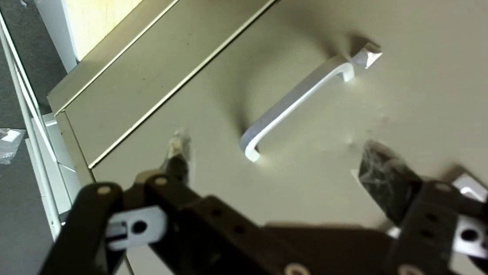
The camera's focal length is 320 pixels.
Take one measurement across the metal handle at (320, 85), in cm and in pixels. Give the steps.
Real span ≈ 11.3 cm
Opposite edges: (242, 151), (371, 43)
Apparent span = sqrt((371 - 242)^2 + (151 - 43)^2) = 168 px
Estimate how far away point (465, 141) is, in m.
0.179
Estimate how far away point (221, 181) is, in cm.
23.1
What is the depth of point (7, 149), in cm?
135.8
